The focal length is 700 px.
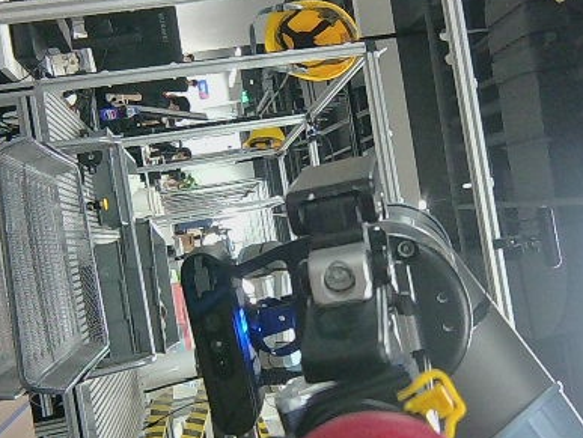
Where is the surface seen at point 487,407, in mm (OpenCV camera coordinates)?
(112, 108, 397)

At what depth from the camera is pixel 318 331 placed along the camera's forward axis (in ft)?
0.769

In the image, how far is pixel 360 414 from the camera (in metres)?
0.121

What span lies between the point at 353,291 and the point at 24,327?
1.848ft

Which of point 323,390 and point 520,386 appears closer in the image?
point 323,390

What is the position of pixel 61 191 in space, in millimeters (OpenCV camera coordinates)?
(-313, -37, 956)

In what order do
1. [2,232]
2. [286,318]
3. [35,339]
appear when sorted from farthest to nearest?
[35,339] > [2,232] > [286,318]

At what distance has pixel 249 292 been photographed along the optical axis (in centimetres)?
32.4

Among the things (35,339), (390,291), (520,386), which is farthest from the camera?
(35,339)

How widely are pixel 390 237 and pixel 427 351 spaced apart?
49 millimetres

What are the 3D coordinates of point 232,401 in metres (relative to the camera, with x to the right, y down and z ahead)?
(-0.026, 0.082, 0.314)

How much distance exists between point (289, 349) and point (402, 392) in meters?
0.092

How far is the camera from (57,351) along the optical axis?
815 mm

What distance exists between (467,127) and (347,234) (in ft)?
3.997

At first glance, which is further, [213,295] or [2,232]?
[2,232]

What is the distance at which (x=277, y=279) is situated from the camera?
32.9cm

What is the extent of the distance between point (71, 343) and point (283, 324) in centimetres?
64.8

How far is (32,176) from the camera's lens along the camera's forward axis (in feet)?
2.697

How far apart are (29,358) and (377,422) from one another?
2.144ft

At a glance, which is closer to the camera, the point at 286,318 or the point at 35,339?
the point at 286,318

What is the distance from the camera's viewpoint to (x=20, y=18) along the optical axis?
1259 millimetres

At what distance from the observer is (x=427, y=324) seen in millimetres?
290

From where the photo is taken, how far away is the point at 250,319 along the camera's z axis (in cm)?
31.7
